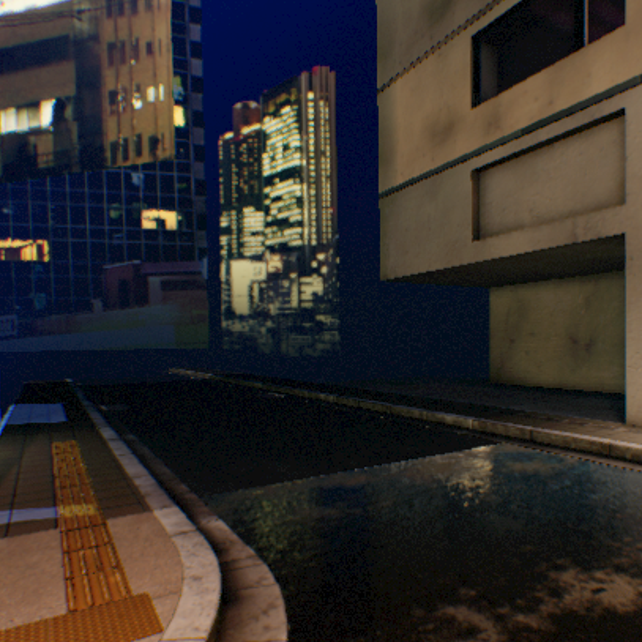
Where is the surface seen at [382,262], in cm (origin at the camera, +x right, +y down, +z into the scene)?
(189, -167, 1485)

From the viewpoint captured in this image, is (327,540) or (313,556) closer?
(313,556)

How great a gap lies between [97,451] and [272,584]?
4.83m

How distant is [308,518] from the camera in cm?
481

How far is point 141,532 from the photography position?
4115 millimetres

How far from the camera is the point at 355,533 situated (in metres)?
4.33

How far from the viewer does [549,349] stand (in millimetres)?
14566

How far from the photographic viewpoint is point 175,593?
119 inches

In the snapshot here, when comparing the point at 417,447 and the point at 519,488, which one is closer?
the point at 519,488

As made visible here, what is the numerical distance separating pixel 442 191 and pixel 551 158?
3.04 metres

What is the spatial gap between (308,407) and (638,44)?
10.2m

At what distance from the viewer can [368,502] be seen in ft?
17.0

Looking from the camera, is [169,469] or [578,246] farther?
[578,246]

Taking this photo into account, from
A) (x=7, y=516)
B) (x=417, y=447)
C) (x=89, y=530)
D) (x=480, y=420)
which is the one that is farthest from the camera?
(x=480, y=420)

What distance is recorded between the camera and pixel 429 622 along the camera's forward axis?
2858 millimetres

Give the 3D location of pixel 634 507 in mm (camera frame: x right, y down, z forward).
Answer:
(3145, 1861, 4566)

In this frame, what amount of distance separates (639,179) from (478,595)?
7.68 m

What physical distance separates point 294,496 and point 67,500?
2.19 m

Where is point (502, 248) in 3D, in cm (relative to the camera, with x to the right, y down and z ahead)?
(397, -156, 1065)

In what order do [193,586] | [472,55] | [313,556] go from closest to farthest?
[193,586], [313,556], [472,55]

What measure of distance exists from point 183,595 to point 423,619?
144 cm

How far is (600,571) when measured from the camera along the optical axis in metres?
3.31

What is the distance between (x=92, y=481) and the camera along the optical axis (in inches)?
227
